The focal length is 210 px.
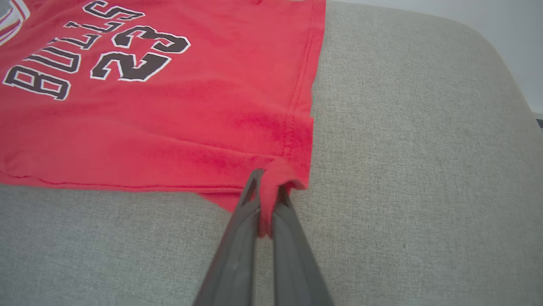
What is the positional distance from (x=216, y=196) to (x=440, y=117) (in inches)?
9.08

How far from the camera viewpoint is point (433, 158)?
0.610 ft

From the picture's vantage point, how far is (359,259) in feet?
0.505

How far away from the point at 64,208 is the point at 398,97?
319 millimetres

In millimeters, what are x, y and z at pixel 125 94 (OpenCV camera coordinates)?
(-139, -70, 194)

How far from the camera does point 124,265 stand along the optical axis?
0.492 ft

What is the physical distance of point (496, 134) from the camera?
0.205m

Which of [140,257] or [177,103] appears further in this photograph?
[177,103]

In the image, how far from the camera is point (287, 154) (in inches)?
6.85

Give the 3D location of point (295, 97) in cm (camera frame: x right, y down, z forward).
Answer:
(2.3, -6.9, 20.0)

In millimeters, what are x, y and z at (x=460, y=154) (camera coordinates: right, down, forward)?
(178, -14, 190)

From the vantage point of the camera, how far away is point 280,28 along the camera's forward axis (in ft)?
0.805

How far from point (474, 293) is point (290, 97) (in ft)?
0.715

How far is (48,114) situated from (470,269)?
1.262 ft

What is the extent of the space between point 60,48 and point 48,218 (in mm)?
189

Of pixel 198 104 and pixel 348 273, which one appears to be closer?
pixel 348 273

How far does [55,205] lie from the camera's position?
16.0 centimetres

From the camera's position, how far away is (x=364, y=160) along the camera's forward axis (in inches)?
7.13

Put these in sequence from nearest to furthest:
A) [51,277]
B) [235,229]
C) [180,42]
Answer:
[235,229]
[51,277]
[180,42]

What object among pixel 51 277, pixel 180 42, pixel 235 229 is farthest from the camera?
pixel 180 42

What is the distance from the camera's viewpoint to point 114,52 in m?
0.215

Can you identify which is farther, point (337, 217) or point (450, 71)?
point (450, 71)

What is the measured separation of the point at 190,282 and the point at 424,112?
260mm
